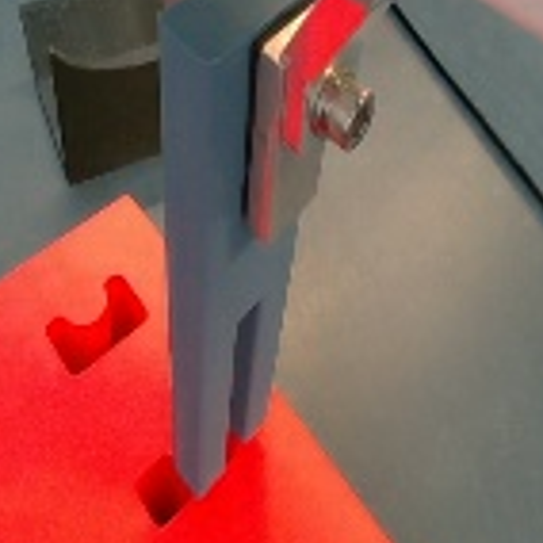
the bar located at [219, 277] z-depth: 16.0 centimetres
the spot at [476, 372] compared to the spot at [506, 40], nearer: The spot at [476, 372]
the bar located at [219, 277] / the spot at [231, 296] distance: 1.0 centimetres
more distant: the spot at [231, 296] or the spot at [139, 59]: The spot at [139, 59]
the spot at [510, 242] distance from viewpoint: 39.6 centimetres
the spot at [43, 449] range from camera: 23.3 centimetres
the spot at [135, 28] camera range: 43.3 centimetres
